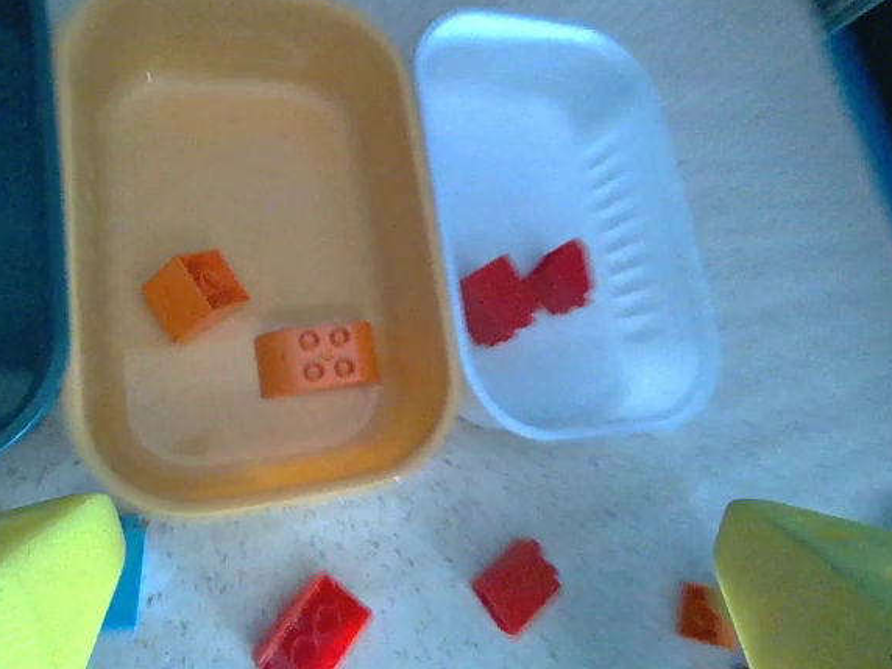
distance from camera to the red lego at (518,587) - 32 centimetres
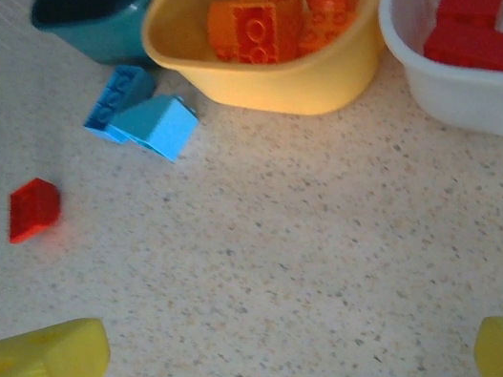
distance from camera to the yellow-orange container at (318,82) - 21 centimetres
